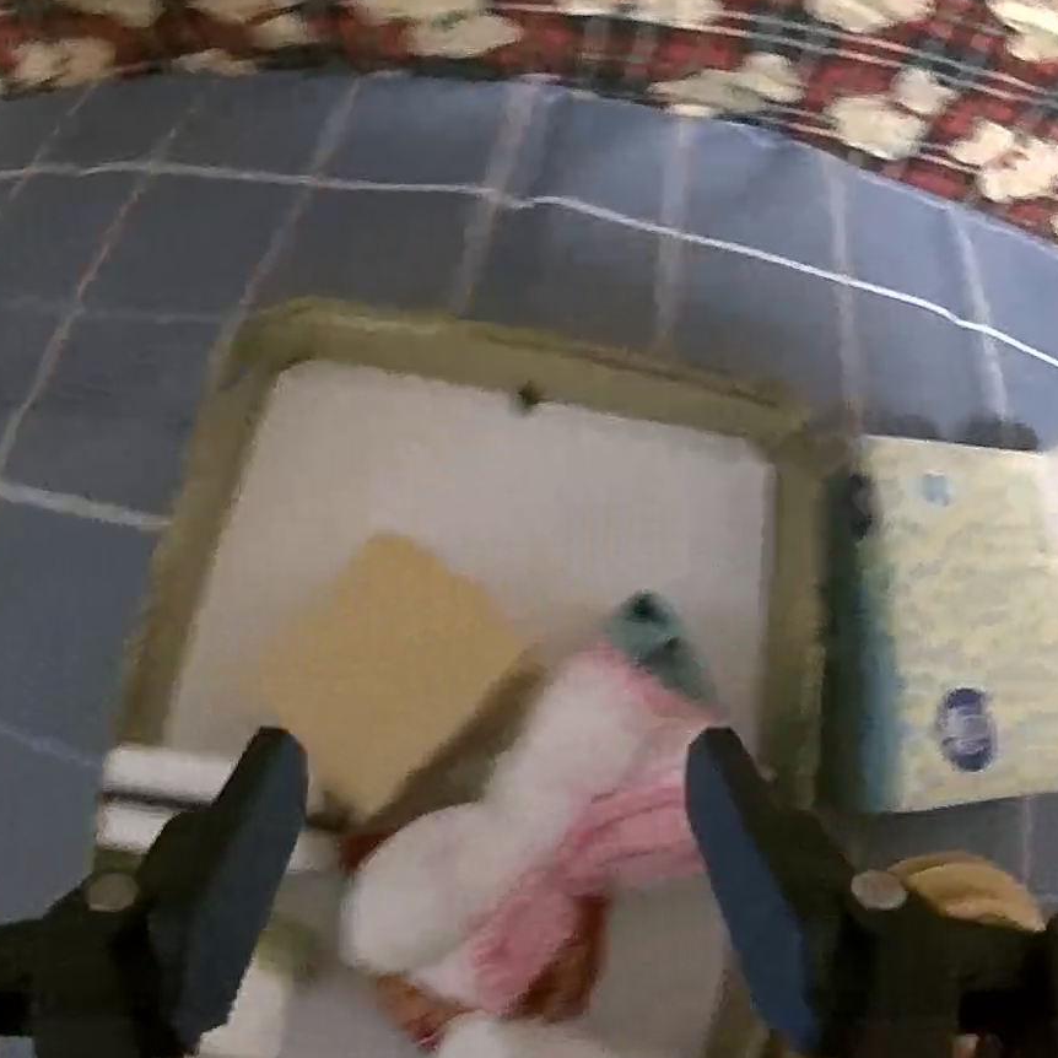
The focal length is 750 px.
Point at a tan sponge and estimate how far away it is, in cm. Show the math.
Pixel: (381, 658)
Opposite edges: (331, 577), (445, 746)
Size in the image = sqrt((445 - 331)^2 + (746 - 577)^2) = 204 px
True size ≈ 5.4 cm
Depth = focal length * true size / size in the image = 750 * 5.4 / 204 = 19.9 cm
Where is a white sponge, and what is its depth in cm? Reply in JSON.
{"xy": [158, 781], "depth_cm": 17.3}
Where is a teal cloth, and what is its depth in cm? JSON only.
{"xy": [657, 644], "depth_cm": 21.2}
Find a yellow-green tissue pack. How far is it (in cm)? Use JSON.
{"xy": [956, 621], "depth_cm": 20.7}
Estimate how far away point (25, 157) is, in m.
0.326
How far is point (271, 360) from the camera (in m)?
0.255
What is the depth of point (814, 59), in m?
0.288
